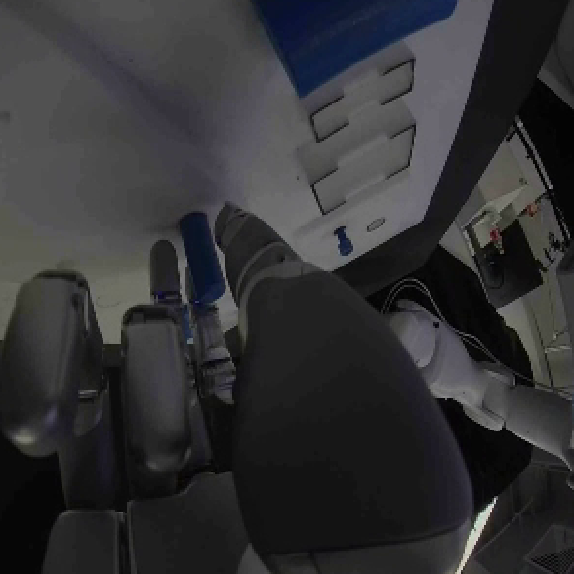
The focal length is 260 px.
1. Depth reading at the point at (248, 108)? Round it.
11 cm
2. Which is closer to the camera if you compare the point at (414, 127) and the point at (260, 67)?
the point at (260, 67)
3. If I'm looking through this camera, how far away is the point at (379, 106)? Round it.
12 cm
4. Which sits further from the lens, the point at (375, 204) or the point at (276, 219)?
the point at (375, 204)
5. distance camera the point at (467, 223)
Round it.
145 cm
6. If you stretched a string from the point at (276, 219) straight to the point at (414, 127), how long would it be? Round it.
11 cm
